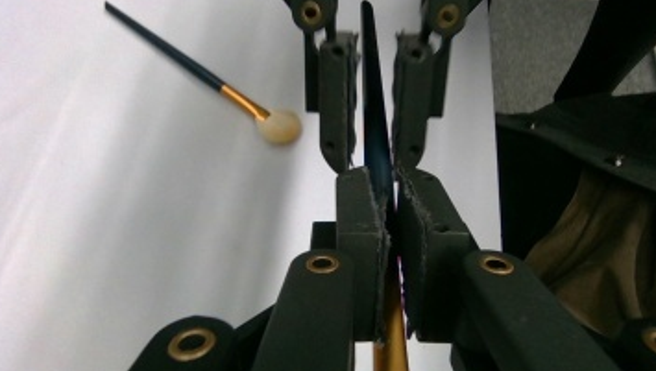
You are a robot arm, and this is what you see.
The z-distance from the camera to pixel [607, 213] is 31.7 centimeters.
The Euclidean distance from pixel [531, 285] to pixel [222, 272] measures 17.6 centimeters.
Of the two, pixel [174, 133] and pixel [350, 248], the farther is pixel [174, 133].
